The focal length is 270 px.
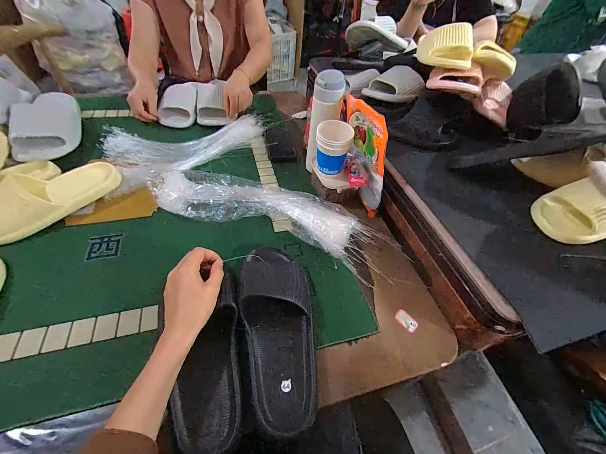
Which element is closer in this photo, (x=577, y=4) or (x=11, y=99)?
(x=11, y=99)

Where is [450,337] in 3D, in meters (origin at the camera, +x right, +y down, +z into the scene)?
(0.240, 0.179, 0.433)

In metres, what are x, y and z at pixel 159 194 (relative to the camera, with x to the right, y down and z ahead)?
(-0.282, -0.065, 0.524)

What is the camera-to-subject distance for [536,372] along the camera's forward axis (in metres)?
0.706

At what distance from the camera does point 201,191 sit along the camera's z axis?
553 millimetres

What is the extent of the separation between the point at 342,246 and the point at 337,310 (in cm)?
11.7

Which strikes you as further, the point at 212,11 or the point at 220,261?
the point at 212,11

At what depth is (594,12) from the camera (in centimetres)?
137.2

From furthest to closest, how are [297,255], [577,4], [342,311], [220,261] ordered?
[577,4] > [297,255] > [342,311] > [220,261]

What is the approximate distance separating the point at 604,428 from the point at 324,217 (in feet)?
2.540

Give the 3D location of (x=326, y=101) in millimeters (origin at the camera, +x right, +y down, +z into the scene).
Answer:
(49, -263, 559)

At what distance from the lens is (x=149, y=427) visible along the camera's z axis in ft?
0.929

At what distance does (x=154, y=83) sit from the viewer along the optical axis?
2.661 feet

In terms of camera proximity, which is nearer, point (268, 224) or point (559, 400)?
point (268, 224)

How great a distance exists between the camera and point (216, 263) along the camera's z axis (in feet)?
1.304

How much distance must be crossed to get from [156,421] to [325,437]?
0.921 ft

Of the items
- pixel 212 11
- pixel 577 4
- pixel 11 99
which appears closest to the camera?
pixel 11 99

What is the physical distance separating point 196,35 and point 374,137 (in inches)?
33.50

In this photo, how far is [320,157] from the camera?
574 millimetres

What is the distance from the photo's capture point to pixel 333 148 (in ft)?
1.708

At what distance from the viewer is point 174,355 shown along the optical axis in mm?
311

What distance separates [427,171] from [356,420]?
0.517 metres

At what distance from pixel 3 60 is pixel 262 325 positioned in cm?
149.4
